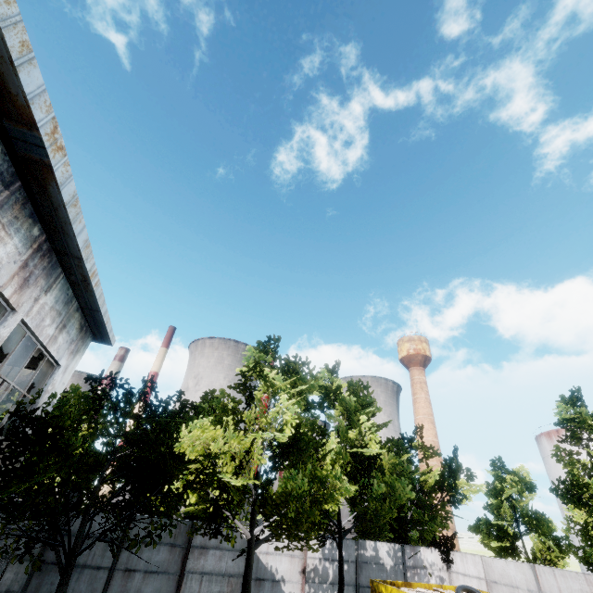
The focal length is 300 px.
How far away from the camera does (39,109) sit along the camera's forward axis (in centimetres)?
591

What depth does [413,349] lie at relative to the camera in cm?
6981

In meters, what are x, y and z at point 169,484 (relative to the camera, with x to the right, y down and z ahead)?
(-3.40, 5.00, 7.91)

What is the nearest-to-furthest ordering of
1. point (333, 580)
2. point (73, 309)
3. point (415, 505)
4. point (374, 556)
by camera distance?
point (73, 309) → point (333, 580) → point (374, 556) → point (415, 505)

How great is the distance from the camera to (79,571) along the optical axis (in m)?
12.3

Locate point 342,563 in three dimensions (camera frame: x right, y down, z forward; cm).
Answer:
(187, 1090, 1209)

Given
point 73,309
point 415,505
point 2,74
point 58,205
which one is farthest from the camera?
point 415,505

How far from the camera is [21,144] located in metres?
6.35

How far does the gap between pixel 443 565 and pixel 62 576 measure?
61.8 ft

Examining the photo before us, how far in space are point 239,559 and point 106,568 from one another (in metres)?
5.68

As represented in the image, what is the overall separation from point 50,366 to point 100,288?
4.22m

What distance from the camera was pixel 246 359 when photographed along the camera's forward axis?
1262cm

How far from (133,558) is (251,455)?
9.18m

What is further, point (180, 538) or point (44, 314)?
point (180, 538)

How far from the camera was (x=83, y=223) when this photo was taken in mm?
8602

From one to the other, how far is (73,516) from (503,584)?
1863 cm

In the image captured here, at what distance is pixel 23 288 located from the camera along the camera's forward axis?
798 cm

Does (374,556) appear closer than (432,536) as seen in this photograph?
Yes

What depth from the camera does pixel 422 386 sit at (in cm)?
6619

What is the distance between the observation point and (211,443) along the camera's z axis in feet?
29.8

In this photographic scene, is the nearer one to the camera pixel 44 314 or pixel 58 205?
pixel 58 205

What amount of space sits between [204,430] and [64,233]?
7.16 metres

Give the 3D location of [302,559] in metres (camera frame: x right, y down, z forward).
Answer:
(0.30, 13.26, 14.97)
